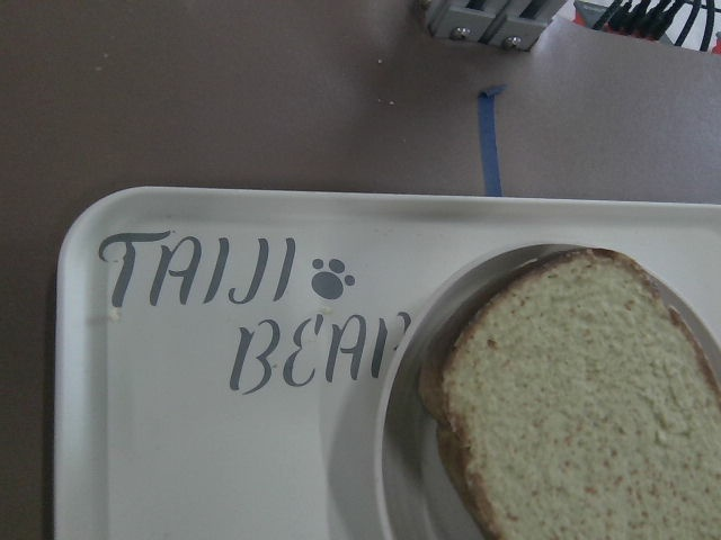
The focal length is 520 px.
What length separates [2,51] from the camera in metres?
0.219

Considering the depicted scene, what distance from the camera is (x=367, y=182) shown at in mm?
255

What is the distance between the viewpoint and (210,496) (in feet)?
0.650

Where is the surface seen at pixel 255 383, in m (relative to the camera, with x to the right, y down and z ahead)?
(-0.043, 0.045, 0.214)

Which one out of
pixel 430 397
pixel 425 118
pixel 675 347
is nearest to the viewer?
pixel 430 397

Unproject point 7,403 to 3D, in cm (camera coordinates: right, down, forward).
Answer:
(-12.8, 4.7, 18.8)

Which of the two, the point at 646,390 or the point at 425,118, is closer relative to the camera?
the point at 646,390

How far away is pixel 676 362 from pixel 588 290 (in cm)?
5.4

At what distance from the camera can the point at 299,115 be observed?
0.253 meters

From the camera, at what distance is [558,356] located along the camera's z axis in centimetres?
22.0

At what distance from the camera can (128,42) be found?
23.7cm

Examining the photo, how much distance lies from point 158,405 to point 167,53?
6.21 inches

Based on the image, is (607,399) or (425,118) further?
(425,118)

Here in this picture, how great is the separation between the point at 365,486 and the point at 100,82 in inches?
8.17

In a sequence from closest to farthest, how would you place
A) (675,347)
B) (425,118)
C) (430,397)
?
(430,397)
(675,347)
(425,118)

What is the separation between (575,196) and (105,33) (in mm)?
251

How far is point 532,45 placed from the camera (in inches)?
12.26

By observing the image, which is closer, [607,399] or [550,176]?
[607,399]

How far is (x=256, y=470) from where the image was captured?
8.08 inches

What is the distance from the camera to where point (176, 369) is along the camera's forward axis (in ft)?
0.677

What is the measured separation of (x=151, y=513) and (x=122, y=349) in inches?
2.42

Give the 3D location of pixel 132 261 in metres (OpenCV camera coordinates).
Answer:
(-0.093, -0.005, 0.212)

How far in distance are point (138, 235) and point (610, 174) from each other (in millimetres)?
258
